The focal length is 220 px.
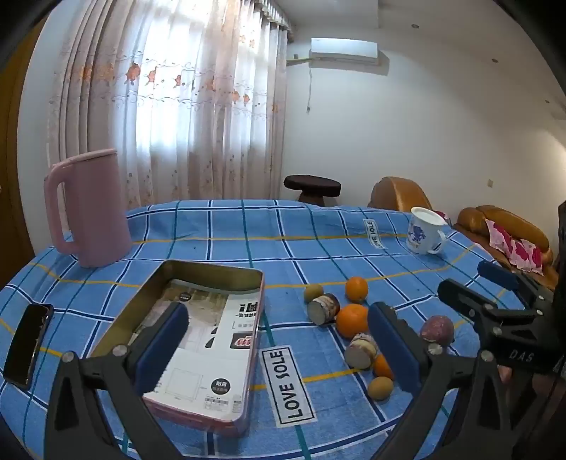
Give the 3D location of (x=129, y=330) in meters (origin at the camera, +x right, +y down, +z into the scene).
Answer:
(-0.172, 0.103, 0.195)

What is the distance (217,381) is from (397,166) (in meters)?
2.683

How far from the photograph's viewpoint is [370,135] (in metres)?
2.134

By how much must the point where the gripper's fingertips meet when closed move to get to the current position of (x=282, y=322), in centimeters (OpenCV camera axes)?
(0.7, 6.7, 12.9)

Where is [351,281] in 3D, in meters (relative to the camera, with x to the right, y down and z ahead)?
(0.111, 0.058, 0.305)

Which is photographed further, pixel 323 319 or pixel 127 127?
pixel 127 127

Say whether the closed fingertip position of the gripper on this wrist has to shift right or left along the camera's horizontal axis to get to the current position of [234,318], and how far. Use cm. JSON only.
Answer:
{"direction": "left", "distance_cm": 5.2}

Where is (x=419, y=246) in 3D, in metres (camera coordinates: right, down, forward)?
(0.354, 0.011, 0.454)

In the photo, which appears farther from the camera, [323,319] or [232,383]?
[323,319]

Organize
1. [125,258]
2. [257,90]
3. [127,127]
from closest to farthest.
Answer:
[125,258], [127,127], [257,90]

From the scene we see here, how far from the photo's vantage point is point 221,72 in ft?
3.795

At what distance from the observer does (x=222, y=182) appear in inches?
63.00

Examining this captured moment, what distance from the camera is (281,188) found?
2.630 m

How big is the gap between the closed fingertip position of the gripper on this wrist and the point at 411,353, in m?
0.086

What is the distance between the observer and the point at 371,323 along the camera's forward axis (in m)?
0.100

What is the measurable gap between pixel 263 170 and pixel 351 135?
1.141 meters

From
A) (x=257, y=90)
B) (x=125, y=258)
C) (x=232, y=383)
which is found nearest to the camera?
(x=232, y=383)

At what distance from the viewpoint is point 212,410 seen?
0.144 meters

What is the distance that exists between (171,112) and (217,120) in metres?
0.406

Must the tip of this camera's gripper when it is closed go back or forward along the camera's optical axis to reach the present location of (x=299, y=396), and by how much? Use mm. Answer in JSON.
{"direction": "forward", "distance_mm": 37}

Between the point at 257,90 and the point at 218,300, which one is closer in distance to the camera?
the point at 218,300

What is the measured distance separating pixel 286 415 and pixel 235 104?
188.6 centimetres

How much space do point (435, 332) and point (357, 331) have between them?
10.3cm

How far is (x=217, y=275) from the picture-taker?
290 mm

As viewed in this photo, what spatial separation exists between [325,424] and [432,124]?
113.32 inches

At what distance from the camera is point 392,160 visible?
2.155m

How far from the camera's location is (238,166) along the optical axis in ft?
5.843
